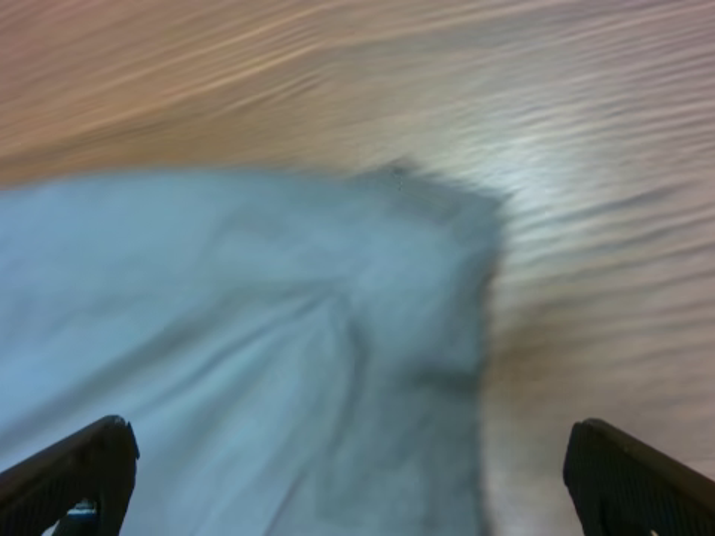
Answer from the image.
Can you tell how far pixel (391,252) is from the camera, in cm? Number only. 24.1
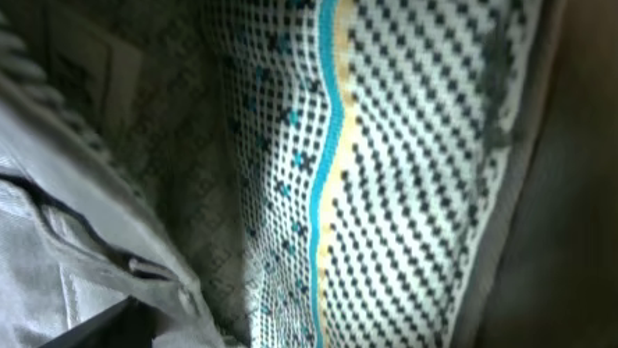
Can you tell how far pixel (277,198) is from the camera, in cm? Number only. 6.7
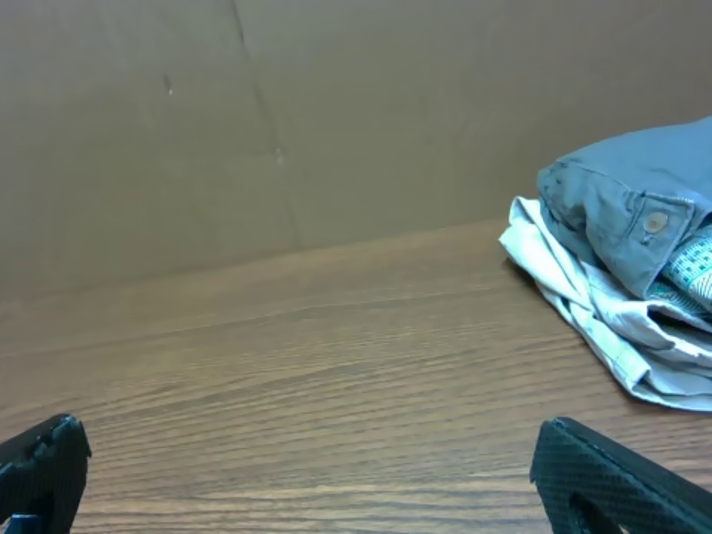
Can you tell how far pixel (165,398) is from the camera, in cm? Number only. 41.3
